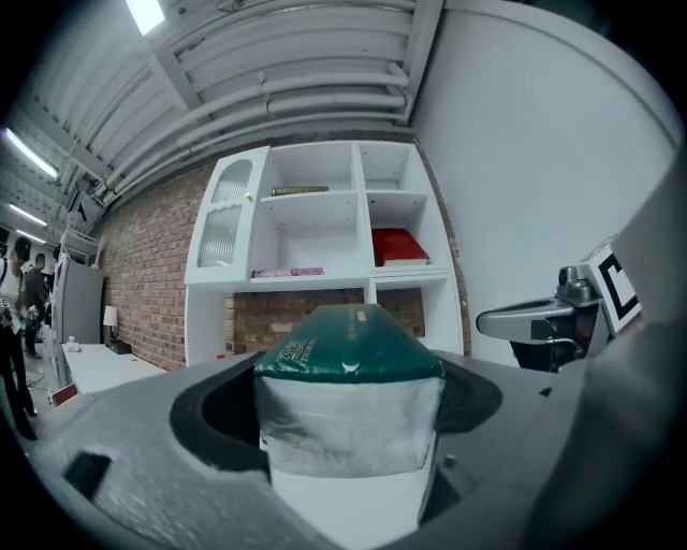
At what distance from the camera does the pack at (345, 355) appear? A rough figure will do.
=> 7 centimetres.
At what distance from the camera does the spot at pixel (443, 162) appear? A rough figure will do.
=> 84 centimetres.
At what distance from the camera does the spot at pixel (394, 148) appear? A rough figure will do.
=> 65 centimetres.
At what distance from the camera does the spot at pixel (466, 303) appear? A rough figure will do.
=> 78 centimetres.
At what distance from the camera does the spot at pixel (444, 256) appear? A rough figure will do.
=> 52 centimetres.
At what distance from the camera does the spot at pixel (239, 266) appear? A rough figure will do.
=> 48 centimetres.
